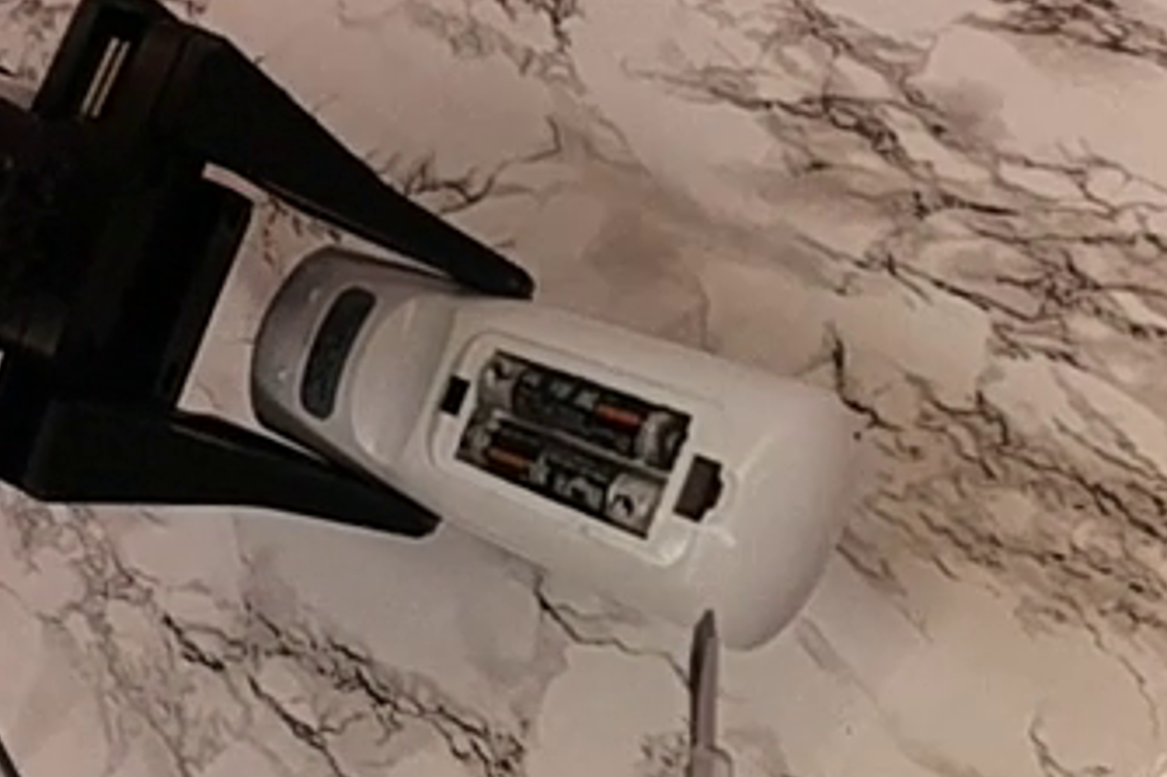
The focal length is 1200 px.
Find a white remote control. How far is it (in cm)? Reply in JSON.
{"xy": [677, 479], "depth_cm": 19.4}
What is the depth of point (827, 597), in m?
0.28
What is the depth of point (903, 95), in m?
0.33
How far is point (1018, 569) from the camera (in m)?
0.27
